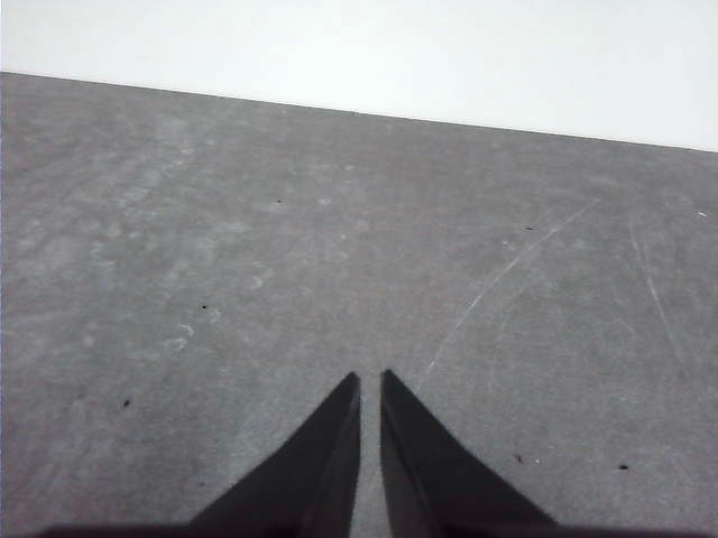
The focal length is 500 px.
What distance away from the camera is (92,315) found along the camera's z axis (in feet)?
0.994

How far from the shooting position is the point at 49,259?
1.133ft

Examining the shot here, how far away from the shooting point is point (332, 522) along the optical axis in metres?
0.086

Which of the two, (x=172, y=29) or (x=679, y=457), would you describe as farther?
(x=172, y=29)

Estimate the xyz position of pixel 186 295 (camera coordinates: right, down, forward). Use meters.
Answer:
(-0.117, 0.018, 0.328)

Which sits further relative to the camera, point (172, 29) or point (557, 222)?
point (172, 29)

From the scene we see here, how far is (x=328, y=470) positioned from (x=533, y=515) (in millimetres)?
31

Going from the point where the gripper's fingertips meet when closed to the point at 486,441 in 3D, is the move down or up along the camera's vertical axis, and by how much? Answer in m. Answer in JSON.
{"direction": "down", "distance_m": 0.058}

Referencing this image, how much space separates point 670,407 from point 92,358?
1.056ft

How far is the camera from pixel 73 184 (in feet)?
1.440

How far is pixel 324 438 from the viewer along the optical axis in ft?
0.292

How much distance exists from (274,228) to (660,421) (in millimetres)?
296

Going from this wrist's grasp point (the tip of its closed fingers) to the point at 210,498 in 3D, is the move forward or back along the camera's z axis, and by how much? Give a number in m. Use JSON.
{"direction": "forward", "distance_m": 0.093}

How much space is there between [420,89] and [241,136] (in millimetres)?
240

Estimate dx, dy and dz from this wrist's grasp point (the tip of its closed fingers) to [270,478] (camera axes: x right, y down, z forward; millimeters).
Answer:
(-16, 2, -46)

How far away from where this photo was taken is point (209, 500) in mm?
215

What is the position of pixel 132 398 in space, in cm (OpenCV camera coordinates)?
(-11.8, 6.6, 25.6)

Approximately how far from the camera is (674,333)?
1.136 feet

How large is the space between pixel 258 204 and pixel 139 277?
134 mm

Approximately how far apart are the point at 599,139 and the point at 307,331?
54.9cm

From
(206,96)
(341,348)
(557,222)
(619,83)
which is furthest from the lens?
(206,96)

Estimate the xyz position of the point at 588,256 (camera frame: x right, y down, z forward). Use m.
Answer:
(0.183, -0.009, 0.422)

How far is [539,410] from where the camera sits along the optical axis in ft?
0.904

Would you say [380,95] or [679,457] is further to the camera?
[380,95]

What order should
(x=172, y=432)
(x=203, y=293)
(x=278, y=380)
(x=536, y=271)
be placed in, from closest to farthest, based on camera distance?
1. (x=172, y=432)
2. (x=278, y=380)
3. (x=203, y=293)
4. (x=536, y=271)

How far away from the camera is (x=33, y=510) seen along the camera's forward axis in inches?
7.99

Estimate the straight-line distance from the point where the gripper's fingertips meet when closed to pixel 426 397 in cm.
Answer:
16.1
